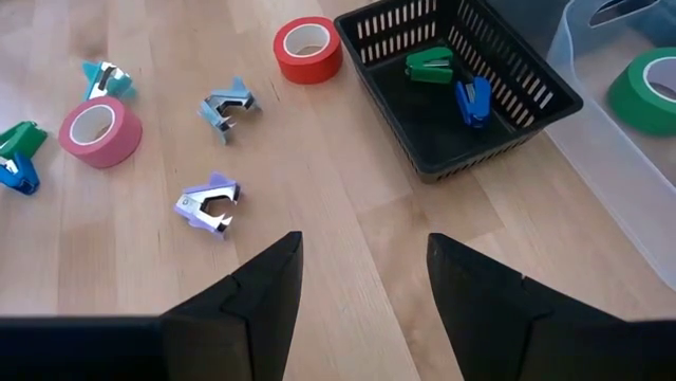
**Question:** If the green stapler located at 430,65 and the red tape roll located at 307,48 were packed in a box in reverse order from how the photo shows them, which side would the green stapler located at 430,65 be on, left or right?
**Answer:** Left

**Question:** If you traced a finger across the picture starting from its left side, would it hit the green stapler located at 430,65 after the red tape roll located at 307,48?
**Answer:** Yes

